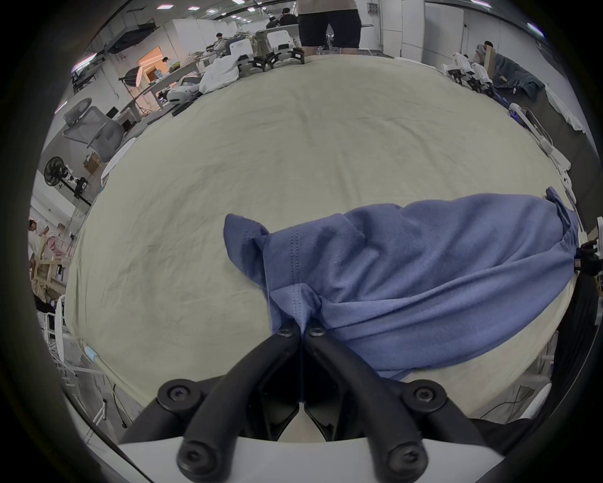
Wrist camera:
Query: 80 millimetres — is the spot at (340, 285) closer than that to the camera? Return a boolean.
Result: False
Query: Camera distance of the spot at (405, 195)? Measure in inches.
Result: 5.1 inches.
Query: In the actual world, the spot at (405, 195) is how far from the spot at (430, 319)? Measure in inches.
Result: 3.9 inches.
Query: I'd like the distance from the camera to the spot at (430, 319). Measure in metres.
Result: 0.088 metres.
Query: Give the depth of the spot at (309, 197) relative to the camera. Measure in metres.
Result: 0.141 metres.
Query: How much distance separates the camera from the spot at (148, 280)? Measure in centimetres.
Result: 12.9 centimetres.
